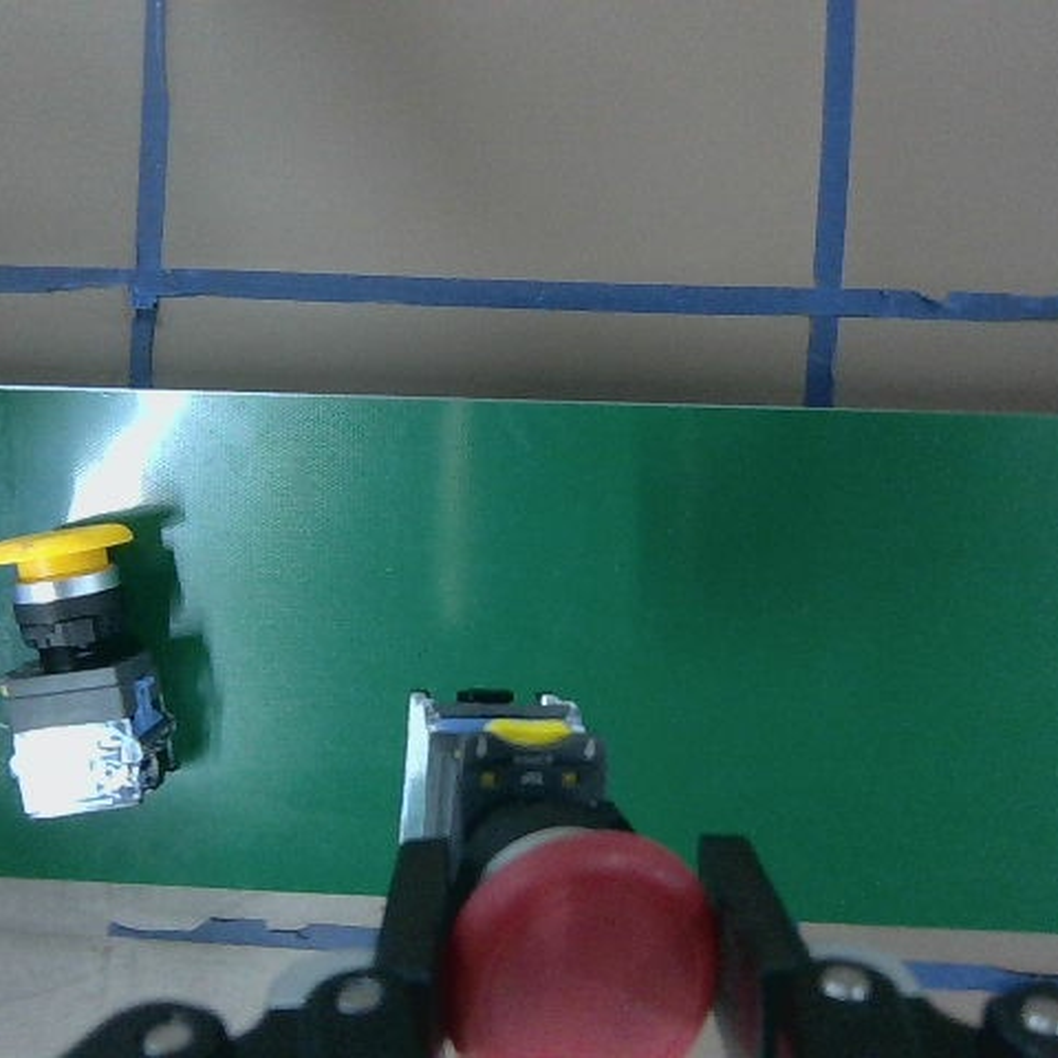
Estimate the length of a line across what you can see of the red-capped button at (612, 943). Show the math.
Physical size: about 3.7 cm
Edges: (450, 943), (717, 943)
Size in the image = 717 - 450 = 267 px
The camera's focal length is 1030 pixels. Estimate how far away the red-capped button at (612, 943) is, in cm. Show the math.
Depth = focal length * physical size / size in the image = 1030 * 3.7 / 267 = 14.3 cm
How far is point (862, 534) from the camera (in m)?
0.297
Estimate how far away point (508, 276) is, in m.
0.365
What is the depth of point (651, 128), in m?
0.360
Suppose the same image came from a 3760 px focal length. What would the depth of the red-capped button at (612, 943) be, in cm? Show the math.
Depth = focal length * physical size / size in the image = 3760 * 3.7 / 267 = 52.1 cm
